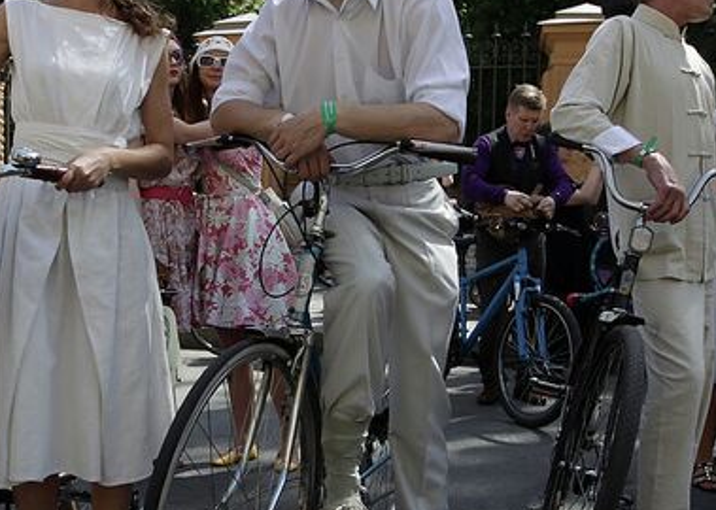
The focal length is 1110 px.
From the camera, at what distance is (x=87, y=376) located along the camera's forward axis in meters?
2.84

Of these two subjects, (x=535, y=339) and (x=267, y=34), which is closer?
(x=267, y=34)

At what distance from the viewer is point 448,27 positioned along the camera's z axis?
120 inches

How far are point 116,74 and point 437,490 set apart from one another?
146 centimetres

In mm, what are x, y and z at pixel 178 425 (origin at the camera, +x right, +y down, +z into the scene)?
(-397, 379, 2442)

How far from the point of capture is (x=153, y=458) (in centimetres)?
291

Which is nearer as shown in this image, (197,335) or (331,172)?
(331,172)

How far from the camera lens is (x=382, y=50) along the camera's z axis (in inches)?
123

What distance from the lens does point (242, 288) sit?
16.5ft

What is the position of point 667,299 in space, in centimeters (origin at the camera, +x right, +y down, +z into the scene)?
(98, 14, 350)

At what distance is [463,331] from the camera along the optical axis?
265 inches

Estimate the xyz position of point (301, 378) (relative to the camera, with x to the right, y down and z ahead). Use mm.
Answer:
(-148, 323, 2878)

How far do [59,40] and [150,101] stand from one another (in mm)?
300

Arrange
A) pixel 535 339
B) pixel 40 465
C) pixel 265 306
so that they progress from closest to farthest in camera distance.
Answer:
pixel 40 465
pixel 265 306
pixel 535 339

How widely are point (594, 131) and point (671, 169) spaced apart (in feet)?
0.86

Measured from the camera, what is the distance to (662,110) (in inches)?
142

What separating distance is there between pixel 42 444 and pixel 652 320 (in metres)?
1.91

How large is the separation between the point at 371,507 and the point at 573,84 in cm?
149

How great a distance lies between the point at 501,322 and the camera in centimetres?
644

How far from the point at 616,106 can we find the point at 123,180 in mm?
1640

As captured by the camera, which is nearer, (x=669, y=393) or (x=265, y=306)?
(x=669, y=393)

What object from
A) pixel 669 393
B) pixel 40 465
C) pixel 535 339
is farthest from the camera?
pixel 535 339

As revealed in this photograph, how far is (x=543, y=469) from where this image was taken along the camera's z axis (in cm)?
514
